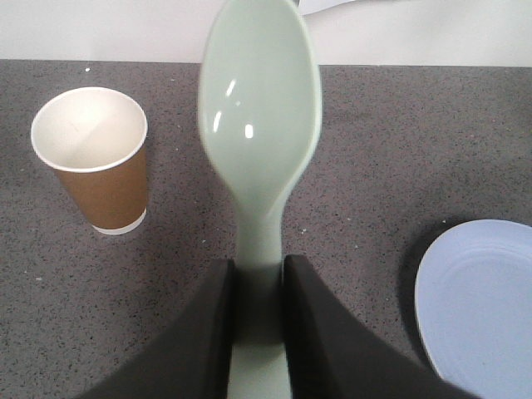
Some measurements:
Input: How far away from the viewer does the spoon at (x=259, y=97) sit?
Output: 5.3 inches
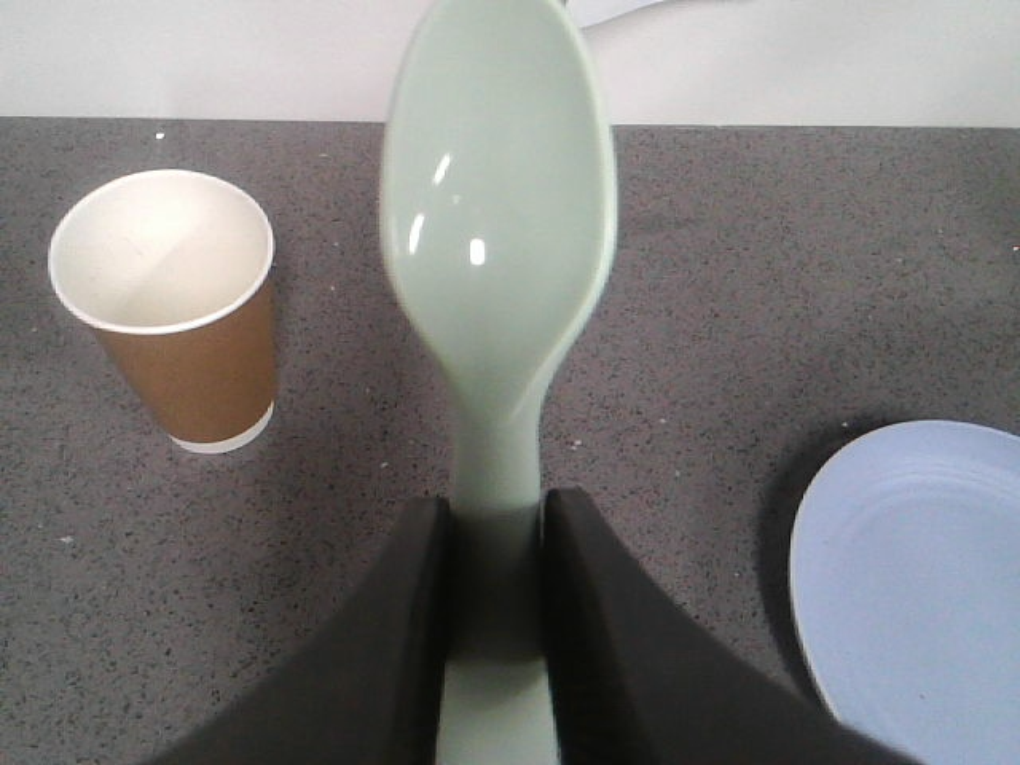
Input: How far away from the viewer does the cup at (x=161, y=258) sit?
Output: 15.0 inches
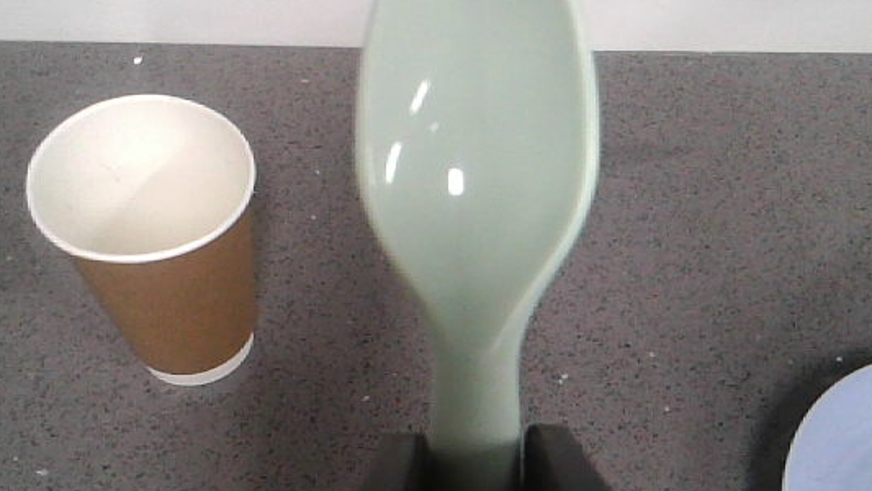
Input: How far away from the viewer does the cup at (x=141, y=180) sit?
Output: 15.0 inches
